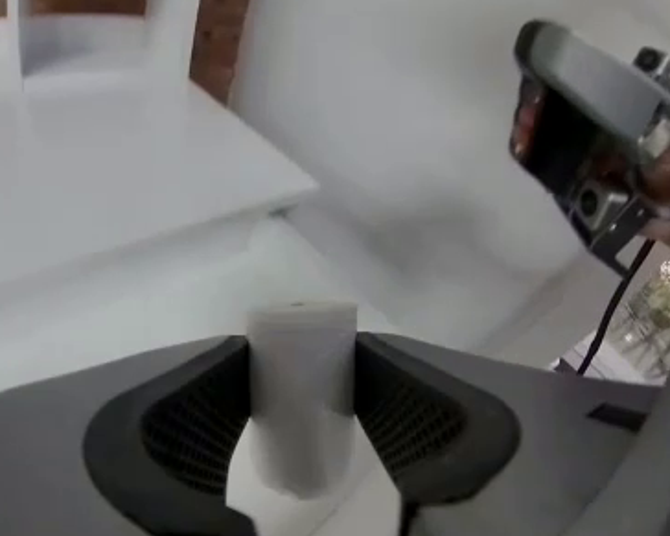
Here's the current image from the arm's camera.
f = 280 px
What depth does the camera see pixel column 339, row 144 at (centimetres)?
68.4 centimetres
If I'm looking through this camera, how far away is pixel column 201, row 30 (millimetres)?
563 millimetres
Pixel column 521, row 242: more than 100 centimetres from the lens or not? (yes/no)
no
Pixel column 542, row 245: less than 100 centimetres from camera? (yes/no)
yes
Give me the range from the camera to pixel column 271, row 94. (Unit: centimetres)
71.7 centimetres
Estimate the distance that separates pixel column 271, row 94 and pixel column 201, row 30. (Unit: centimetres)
30.5 centimetres
